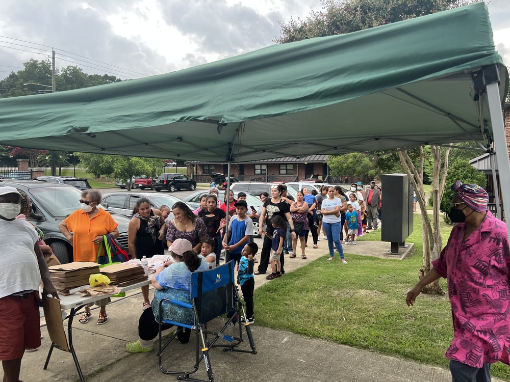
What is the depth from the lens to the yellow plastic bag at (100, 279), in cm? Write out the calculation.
Edges: (88, 282), (109, 279)
Real size parallel to the image plane ≈ 20.4 cm
Size in the image = √((109 - 88)² + (282 - 279)²) = 21 px
Focal length ≈ 360 px
Depth = focal length · real size / size in the image = 360 · 20.4 / 21 = 349.7 cm
